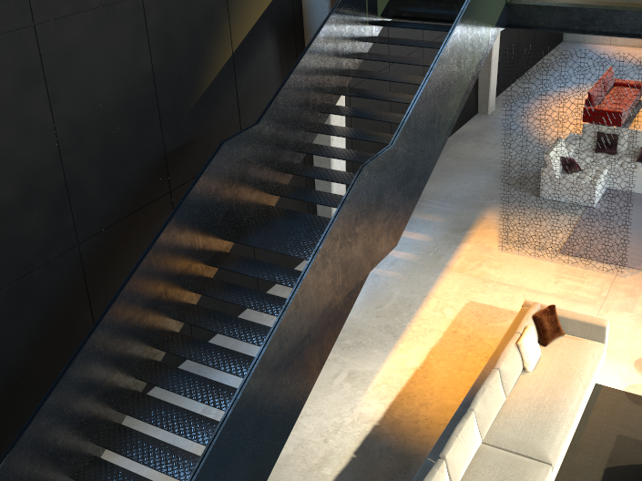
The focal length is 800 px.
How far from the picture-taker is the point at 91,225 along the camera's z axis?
8.49 meters

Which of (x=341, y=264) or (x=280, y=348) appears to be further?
(x=341, y=264)

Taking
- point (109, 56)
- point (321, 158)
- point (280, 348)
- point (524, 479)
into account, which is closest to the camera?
point (280, 348)

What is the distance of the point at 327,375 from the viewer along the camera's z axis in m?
9.91

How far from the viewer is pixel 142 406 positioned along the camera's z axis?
26.8 feet

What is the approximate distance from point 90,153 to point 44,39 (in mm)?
1287

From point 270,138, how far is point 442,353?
3.43m

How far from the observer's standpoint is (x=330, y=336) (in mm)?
7891

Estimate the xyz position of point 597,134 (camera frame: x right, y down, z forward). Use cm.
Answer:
(506, -193, 1423)

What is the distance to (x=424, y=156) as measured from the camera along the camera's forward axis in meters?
9.04

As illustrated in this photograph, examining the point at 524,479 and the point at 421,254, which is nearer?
the point at 524,479

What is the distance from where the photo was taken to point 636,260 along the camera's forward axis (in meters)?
11.7

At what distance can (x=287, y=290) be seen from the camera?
460 inches

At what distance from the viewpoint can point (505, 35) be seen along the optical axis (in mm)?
18428

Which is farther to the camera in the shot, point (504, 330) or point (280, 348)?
point (504, 330)

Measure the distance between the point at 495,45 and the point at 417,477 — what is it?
1181 centimetres

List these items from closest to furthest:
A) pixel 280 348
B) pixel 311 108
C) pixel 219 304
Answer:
pixel 280 348 < pixel 311 108 < pixel 219 304

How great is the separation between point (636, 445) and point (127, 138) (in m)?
6.29

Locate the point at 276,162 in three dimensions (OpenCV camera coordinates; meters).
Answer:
(-0.53, -0.94, 9.60)

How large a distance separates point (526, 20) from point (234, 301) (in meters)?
5.51

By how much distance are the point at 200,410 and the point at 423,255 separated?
14.4ft

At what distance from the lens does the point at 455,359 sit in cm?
998

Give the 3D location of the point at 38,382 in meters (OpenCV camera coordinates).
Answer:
(-2.81, 1.39, 8.38)
